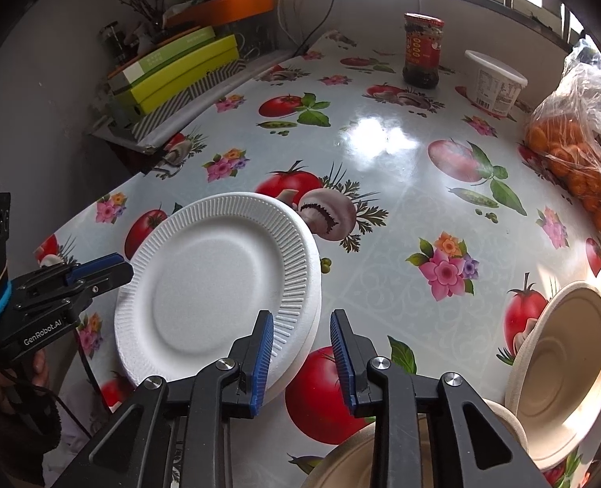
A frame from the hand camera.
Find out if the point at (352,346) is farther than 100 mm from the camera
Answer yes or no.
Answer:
no
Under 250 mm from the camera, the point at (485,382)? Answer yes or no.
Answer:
yes
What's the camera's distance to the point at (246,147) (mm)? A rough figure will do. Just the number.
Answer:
270
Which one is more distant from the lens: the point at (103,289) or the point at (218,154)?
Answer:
point at (218,154)
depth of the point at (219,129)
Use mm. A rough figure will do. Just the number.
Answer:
309
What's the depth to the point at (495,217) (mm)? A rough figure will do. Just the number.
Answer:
173
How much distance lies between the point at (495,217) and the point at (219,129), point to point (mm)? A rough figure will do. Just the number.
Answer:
357
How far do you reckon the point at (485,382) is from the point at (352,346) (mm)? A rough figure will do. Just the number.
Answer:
125
